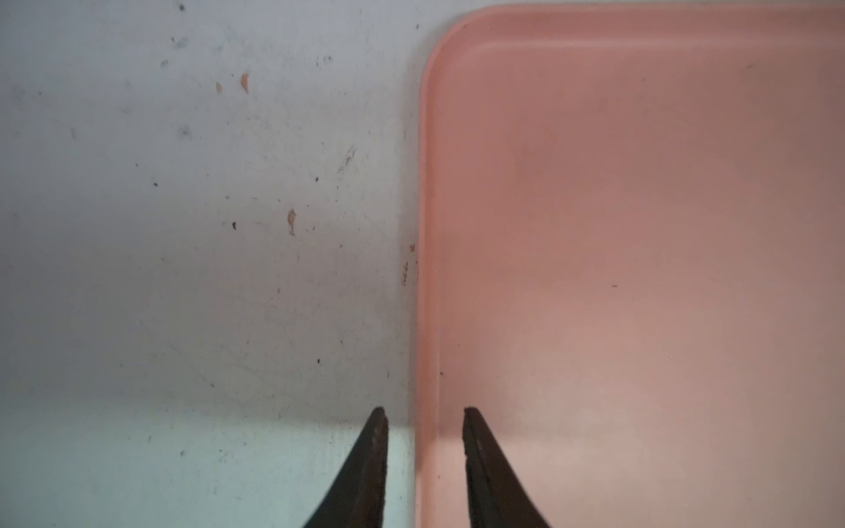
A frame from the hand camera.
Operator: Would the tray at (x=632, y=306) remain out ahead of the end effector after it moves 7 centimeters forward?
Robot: Nope.
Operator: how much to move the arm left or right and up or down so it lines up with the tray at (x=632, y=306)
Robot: Right: 8.7 centimeters, then up: 1.5 centimeters.
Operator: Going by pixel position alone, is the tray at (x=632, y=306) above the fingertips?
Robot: Yep.
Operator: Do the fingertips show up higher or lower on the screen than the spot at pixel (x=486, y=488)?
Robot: Higher.
